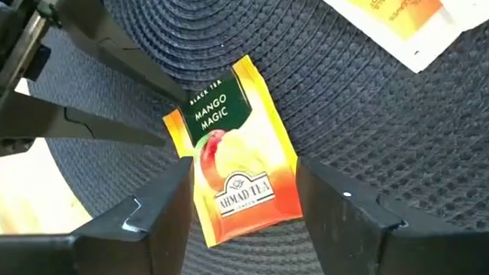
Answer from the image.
Given the gripper's current pointing direction, how far ahead of the fingertips is the yellow tea packet near (227, 131), in millimetres? Roughly is fine. Spell it out. forty-seven millimetres
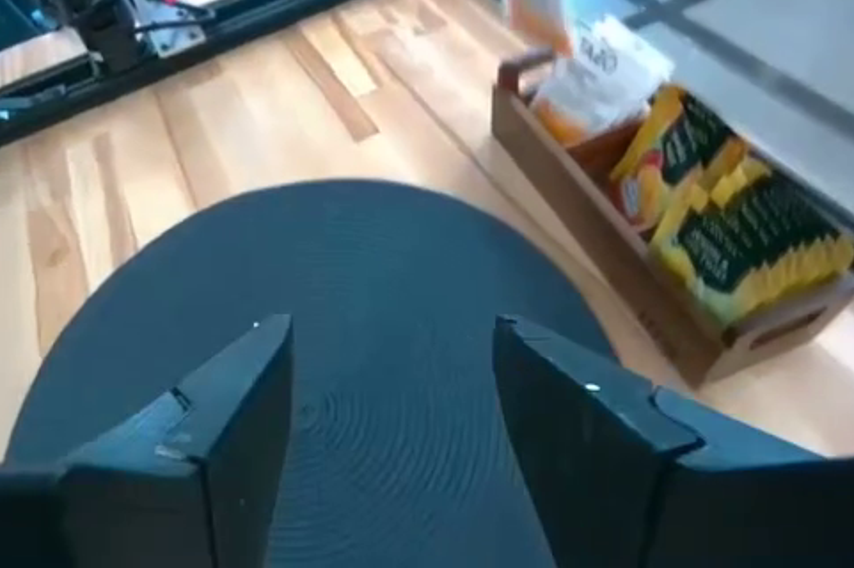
Given the gripper's current pointing direction, how far ahead of the fingertips is the wooden box near (711, 350), in millimetres? Roughly is fine. Spell it out. one hundred sixty-one millimetres
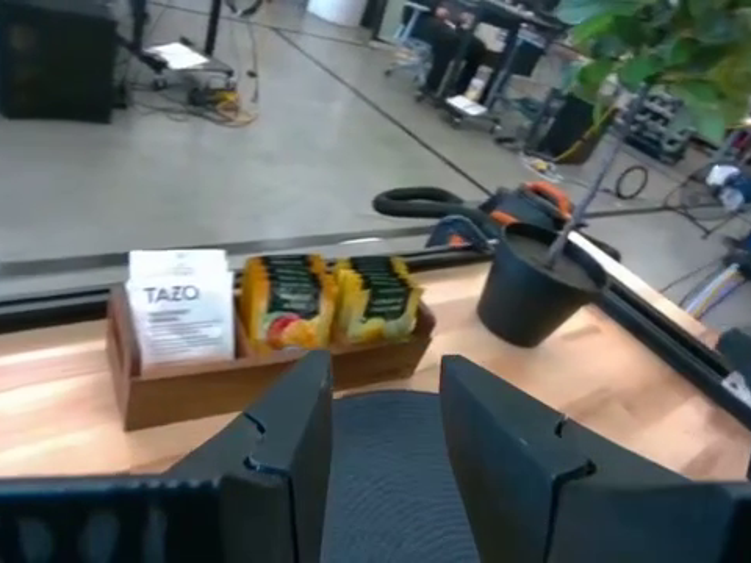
Given the gripper's current pointing direction, how far ahead of the fingertips is the wooden box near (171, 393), in millimetres? Roughly is fine. Spell it out. one hundred eighty-seven millimetres
